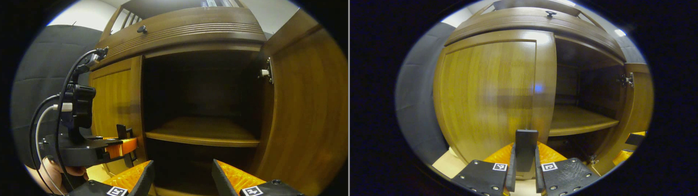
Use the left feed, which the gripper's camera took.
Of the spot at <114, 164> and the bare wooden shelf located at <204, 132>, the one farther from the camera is the spot at <114, 164>.
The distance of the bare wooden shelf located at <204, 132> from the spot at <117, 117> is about 24.7 cm.
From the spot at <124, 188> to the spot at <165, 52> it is 28.9 cm.
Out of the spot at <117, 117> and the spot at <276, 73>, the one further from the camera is the spot at <117, 117>.
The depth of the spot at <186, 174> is 41.5 cm.
